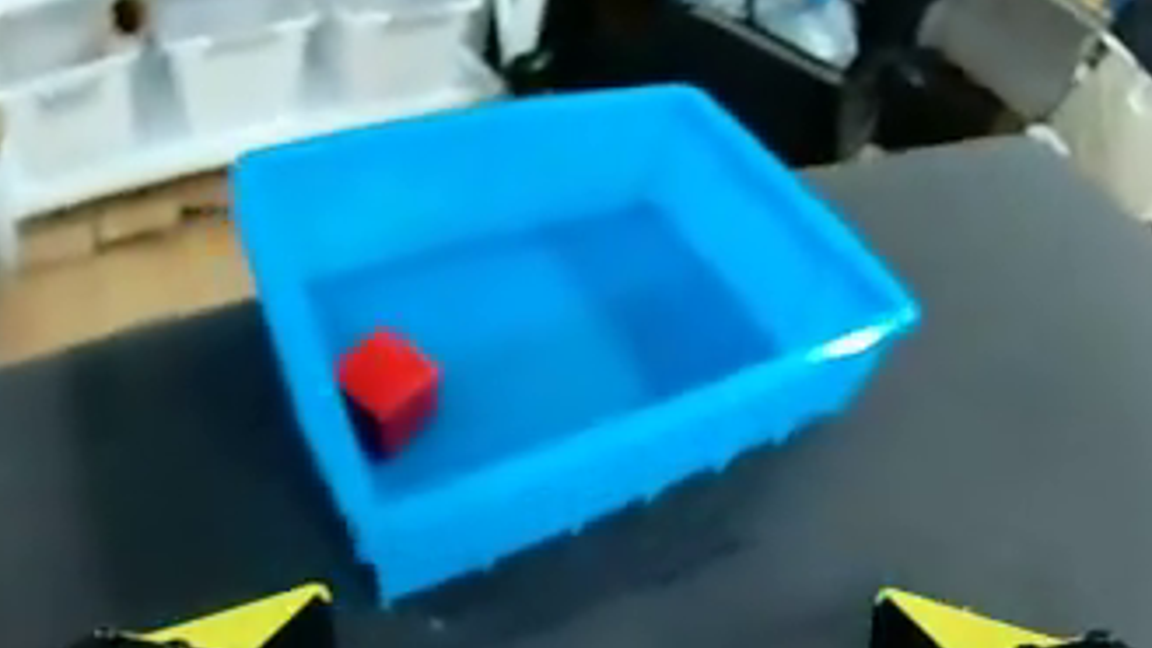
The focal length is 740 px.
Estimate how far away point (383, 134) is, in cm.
28.1
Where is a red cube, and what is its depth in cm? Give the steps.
Position in the image: (386, 390)
Edges: (361, 340), (417, 433)
Span in the image = sqrt((417 - 361)**2 + (433 - 340)**2) = 109 px
Real span ~ 3.9 cm
Depth = focal length * real span / span in the image = 740 * 3.9 / 109 = 26.5 cm
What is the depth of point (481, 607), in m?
0.23
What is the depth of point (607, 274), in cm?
35.6
